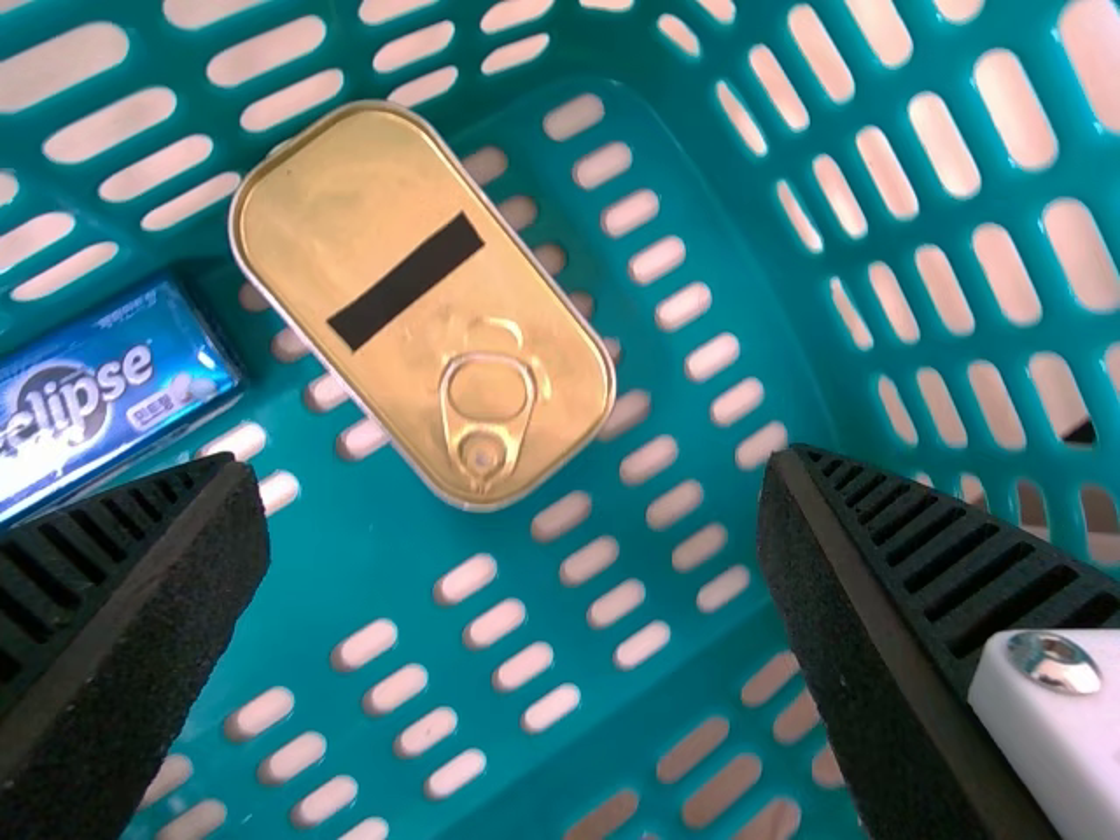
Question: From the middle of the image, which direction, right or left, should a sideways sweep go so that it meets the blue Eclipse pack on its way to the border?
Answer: left

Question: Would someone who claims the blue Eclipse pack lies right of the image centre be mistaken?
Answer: yes

